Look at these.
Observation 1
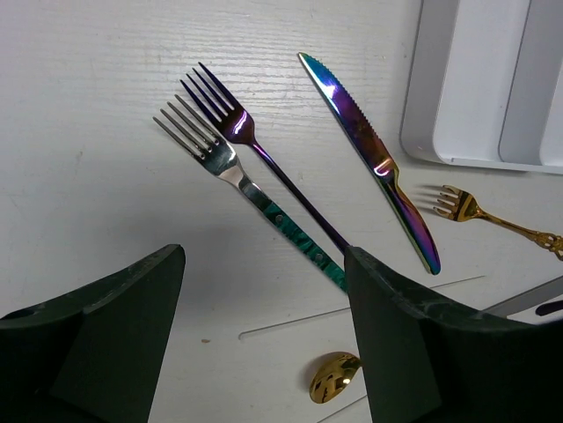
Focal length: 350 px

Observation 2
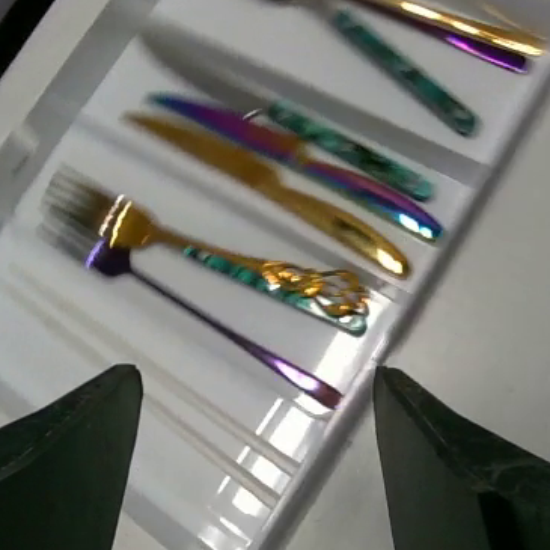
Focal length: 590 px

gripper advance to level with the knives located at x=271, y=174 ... 217 millimetres
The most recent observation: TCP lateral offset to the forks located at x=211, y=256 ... Left: 34 millimetres
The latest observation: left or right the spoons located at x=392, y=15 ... Right
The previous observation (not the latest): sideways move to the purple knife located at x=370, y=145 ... Right: 78 millimetres
